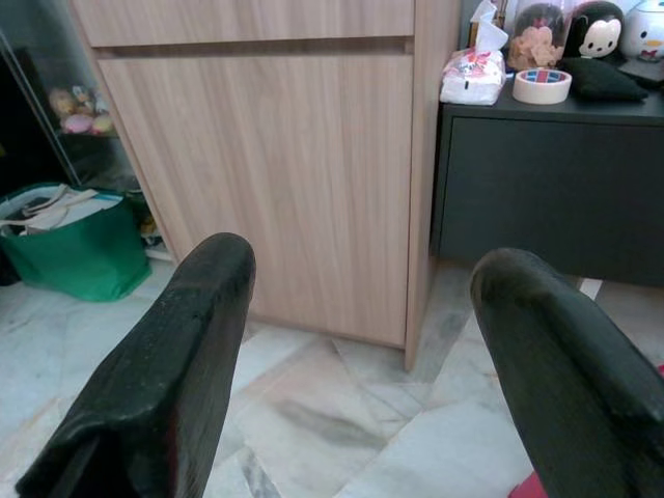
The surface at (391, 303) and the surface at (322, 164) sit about 0.328 meters from each other.
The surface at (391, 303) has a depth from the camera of 0.856 meters.
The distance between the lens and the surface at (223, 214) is 0.840 meters.
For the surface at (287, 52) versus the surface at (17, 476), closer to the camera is the surface at (287, 52).
